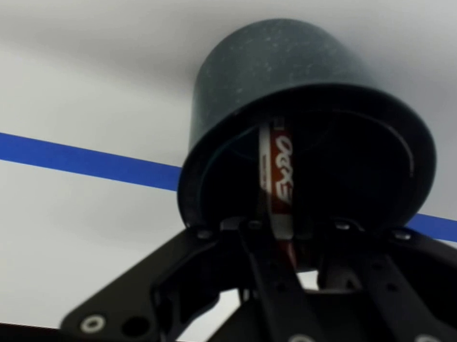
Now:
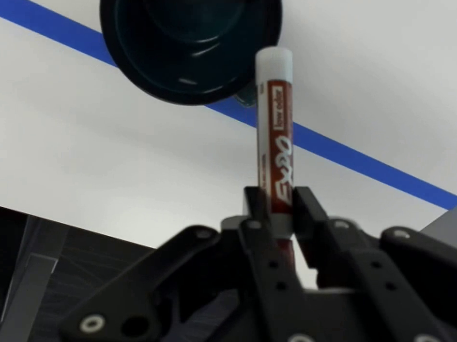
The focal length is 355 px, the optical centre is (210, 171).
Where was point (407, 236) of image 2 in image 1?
on the gripper
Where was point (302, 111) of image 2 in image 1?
hidden
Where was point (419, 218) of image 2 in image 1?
out of view
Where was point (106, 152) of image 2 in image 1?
hidden
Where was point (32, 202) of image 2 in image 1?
hidden
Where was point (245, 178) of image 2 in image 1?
hidden
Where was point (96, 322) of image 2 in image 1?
on the gripper
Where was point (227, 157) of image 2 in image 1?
hidden
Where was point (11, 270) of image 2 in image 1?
out of view
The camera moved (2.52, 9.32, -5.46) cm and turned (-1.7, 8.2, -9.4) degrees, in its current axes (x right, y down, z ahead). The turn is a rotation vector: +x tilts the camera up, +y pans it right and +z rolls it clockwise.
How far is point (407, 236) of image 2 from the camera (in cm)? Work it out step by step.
Match in image 1: it moves with the camera, so can't triangulate
Depth by eye ≈ 11.8 cm
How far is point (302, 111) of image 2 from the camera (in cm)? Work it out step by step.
Match in image 1: hidden, so can't triangulate
Depth by eye ≈ 34.7 cm
